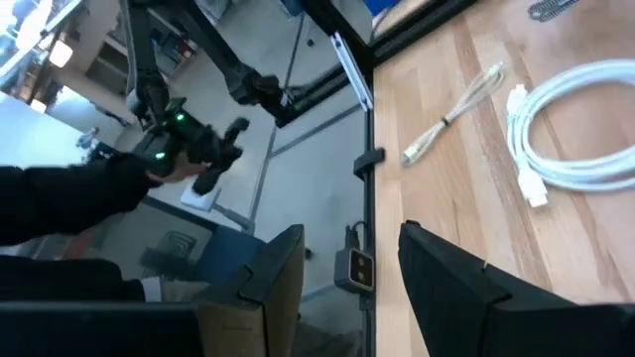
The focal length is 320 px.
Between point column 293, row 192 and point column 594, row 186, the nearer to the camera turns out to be point column 594, row 186.
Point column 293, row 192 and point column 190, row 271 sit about ninety-five centimetres from each other.
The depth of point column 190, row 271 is one hundred forty centimetres.
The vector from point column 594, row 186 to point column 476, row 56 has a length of twenty-seven centimetres.
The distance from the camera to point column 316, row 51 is three hundred ten centimetres.
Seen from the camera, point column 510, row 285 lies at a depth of six centimetres.
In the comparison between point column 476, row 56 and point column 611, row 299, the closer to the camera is point column 611, row 299.
